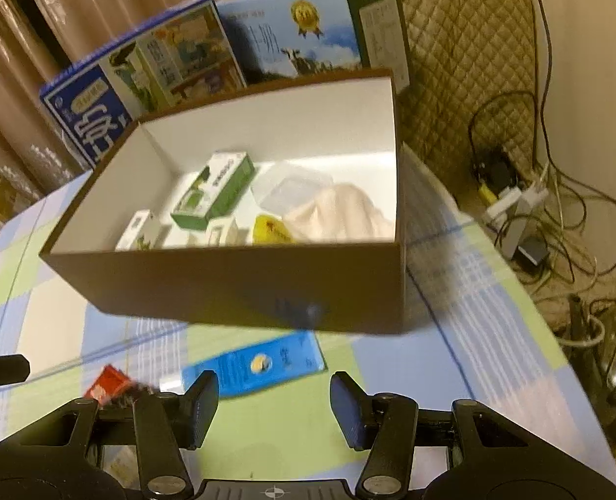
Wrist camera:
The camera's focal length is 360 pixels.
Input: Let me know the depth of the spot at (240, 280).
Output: Somewhere near 0.263 meters.
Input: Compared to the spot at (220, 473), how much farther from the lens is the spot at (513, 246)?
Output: by 0.394 meters
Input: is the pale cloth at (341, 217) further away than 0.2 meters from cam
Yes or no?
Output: Yes.
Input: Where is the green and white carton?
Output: In the open brown box
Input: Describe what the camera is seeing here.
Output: An open brown box with a white interior sits on a checked cloth in pale blue, green and white, holding a green and white carton, a pale cloth and a few other small items. A blue tube and a small red item lie in front of it, and large printed boxes stand behind it. Black gripper parts show along the bottom edge, and tangled cables and plugs are off to the right.
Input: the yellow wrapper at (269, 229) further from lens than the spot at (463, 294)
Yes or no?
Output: Yes.
